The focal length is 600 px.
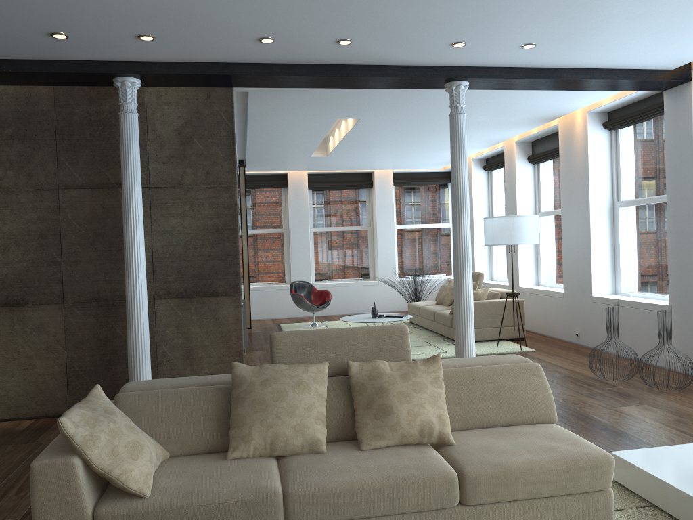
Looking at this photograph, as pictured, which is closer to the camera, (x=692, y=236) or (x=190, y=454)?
(x=190, y=454)

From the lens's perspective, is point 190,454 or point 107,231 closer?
point 190,454

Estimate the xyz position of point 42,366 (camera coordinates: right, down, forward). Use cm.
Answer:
(-266, 93, 525)

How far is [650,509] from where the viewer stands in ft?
9.94

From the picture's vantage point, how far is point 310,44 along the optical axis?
4691mm

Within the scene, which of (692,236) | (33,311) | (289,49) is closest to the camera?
(289,49)

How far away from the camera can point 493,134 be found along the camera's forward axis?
8871mm

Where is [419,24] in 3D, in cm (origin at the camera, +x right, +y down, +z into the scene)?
(53, -171, 436)

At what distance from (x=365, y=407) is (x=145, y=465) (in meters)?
1.09

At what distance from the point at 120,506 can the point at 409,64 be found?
4.22m

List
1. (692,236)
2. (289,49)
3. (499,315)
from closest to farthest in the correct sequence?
(289,49) < (692,236) < (499,315)

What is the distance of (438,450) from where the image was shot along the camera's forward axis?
119 inches

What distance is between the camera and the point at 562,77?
220 inches

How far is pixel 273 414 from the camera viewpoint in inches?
116

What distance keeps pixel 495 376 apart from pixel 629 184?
506 cm

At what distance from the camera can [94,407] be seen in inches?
107

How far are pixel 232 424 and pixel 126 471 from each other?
22.9 inches

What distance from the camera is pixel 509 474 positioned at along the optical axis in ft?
8.93

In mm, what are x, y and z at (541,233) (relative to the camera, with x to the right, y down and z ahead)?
(3096, -415, 9549)

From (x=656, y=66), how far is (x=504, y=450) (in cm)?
445

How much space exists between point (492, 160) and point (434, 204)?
2.32m

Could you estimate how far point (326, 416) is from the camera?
3.14m
